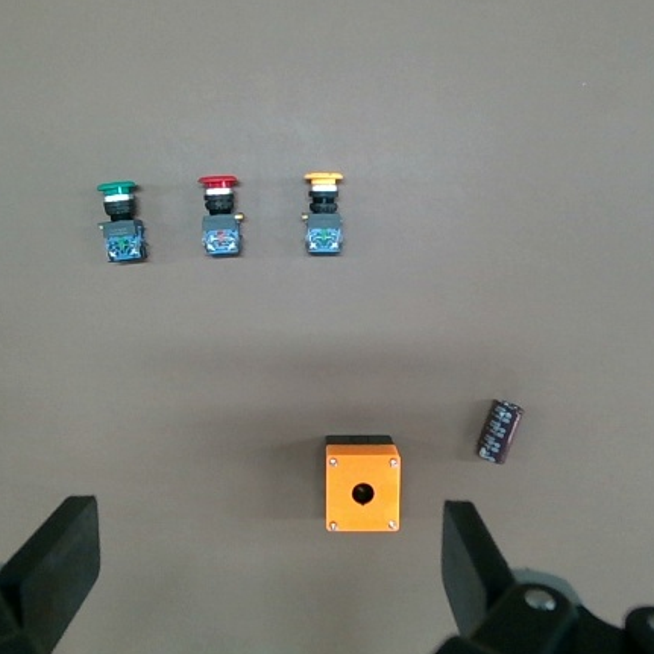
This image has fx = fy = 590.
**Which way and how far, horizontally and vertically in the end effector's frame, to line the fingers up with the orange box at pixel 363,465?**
Right by 6.2cm and down by 14.7cm.

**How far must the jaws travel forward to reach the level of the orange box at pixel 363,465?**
39.5cm.

